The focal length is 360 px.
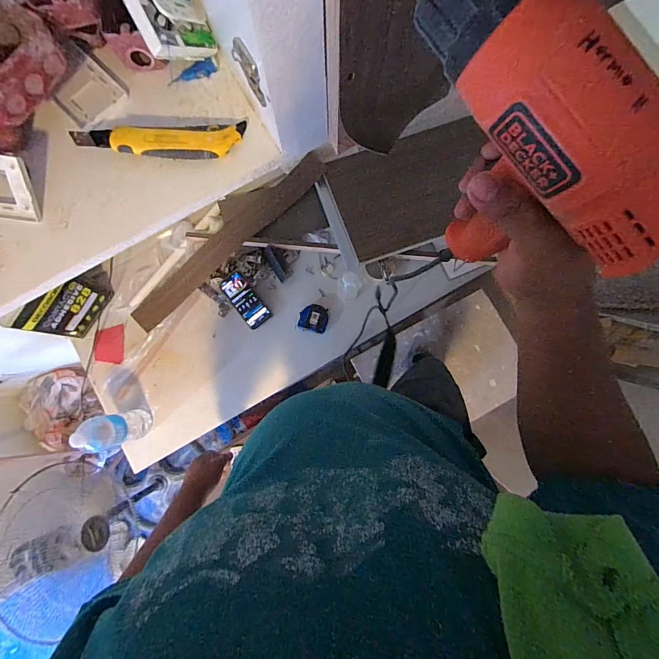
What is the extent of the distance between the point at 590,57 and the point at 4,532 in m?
1.44

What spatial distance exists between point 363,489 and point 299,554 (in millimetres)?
68

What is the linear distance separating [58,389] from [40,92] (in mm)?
1549

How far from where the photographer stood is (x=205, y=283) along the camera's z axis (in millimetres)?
1002

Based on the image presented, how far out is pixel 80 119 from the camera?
1.391 ft

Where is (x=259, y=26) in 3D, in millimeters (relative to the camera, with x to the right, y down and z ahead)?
(-53, -230, 272)

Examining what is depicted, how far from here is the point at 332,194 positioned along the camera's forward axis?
40.28 inches

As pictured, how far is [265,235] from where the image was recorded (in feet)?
3.37

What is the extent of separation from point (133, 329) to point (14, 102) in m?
0.72

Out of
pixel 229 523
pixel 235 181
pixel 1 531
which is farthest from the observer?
pixel 1 531

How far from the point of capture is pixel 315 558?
0.738ft

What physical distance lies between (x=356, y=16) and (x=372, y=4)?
0.01 m

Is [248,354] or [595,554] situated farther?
[248,354]

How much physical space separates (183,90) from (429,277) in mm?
803

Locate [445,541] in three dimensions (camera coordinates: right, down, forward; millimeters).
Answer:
(71, 130, 219)

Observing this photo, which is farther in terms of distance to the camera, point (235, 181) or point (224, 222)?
point (224, 222)

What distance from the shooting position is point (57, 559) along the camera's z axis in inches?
42.68

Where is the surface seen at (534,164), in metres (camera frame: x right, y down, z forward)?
(0.107, -0.086, 0.187)

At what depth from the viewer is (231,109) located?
0.43m

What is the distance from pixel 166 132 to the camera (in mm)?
401

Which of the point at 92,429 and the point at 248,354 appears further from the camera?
the point at 248,354

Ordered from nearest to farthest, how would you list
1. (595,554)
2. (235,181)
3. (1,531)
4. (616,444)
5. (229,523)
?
1. (595,554)
2. (229,523)
3. (616,444)
4. (235,181)
5. (1,531)

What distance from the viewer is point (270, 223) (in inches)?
40.68
